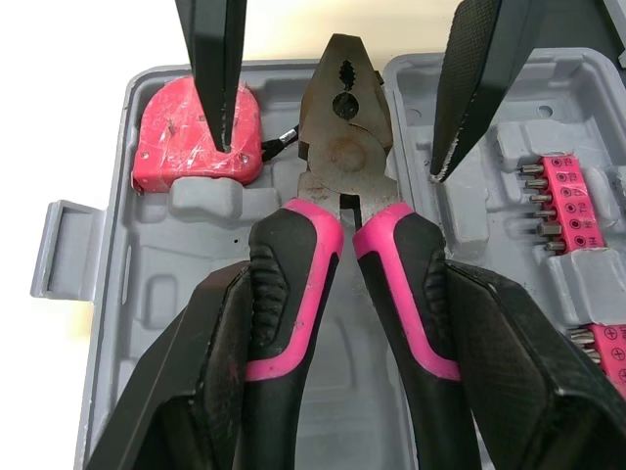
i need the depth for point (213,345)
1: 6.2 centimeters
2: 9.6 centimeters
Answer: 1
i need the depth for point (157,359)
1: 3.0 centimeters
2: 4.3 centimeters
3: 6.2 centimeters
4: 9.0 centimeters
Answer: 3
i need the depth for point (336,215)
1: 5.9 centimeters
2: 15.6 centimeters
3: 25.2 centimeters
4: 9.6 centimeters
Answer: 4
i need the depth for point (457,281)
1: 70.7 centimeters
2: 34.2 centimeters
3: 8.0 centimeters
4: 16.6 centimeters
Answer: 3
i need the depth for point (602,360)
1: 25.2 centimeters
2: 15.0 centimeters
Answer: 2
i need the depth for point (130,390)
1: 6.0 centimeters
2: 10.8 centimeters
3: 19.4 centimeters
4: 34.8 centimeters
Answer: 1
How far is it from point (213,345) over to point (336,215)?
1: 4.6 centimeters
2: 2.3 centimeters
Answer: 1
